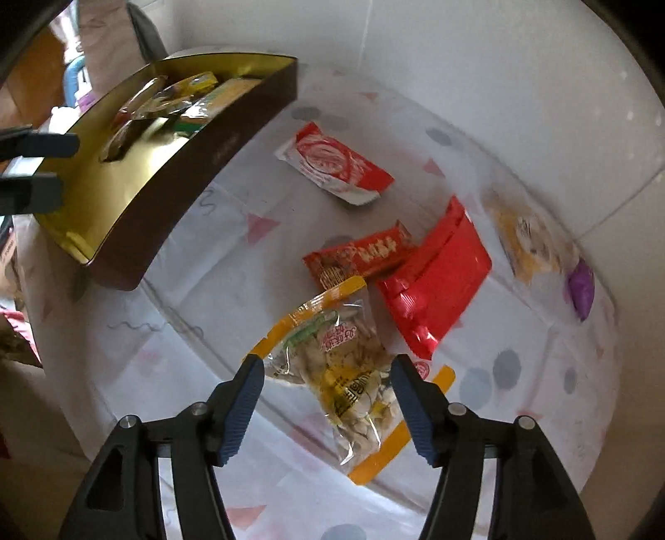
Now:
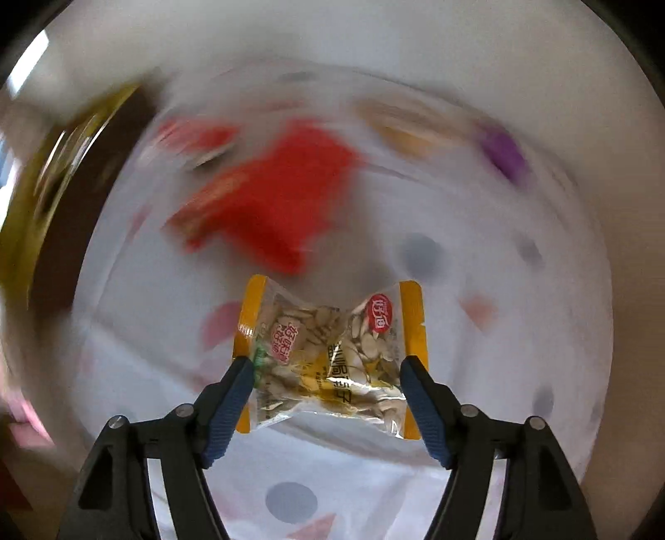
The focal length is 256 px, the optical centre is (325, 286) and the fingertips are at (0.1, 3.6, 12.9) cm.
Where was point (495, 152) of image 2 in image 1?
[575, 283]
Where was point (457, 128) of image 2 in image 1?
[558, 255]
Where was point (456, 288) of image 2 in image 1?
[521, 400]
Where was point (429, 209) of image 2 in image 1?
[523, 329]
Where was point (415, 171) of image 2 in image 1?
[523, 290]
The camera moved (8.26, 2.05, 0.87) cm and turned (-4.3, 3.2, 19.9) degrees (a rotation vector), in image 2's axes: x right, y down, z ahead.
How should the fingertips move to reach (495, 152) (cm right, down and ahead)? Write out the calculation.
Same point in image 1: (575, 283)
Lens distortion: too large to triangulate
Estimated depth: about 15.7 cm
Right of the camera: about 14.3 cm
Down from the camera: about -11.3 cm
Offset = (right, down, depth) - fingertips = (14.3, -11.3, 15.7) - (0.1, 3.6, 12.9) = (14.2, -14.9, 2.8) cm
Between the fingers? no
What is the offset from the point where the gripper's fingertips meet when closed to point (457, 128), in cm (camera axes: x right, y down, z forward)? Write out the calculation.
Same point in image 1: (558, 255)
Lens distortion: too large to triangulate
Estimated depth: about 19.2 cm
Right of the camera: about 13.1 cm
Down from the camera: about -15.7 cm
Offset = (right, down, depth) - fingertips = (13.1, -15.7, 19.2) - (0.1, 3.6, 12.9) = (13.0, -19.3, 6.3) cm
Between the fingers? no
